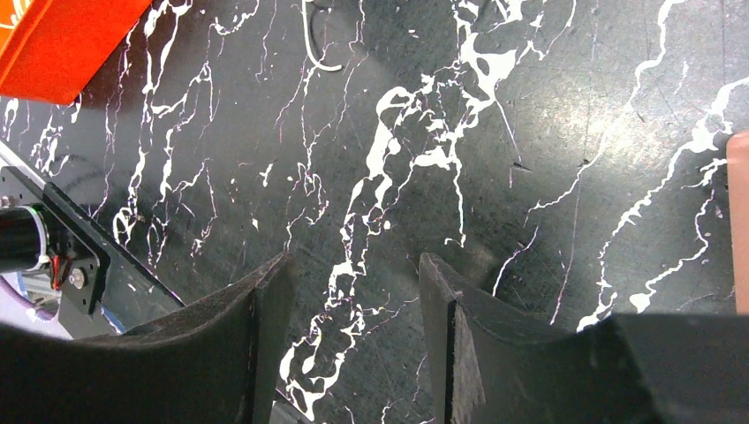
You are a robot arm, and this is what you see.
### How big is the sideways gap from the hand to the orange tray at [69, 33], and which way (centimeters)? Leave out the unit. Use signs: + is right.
-21.7

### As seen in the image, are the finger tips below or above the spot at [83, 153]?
below

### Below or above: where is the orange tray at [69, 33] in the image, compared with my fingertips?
above

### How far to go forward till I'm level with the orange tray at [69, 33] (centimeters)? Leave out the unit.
20.6

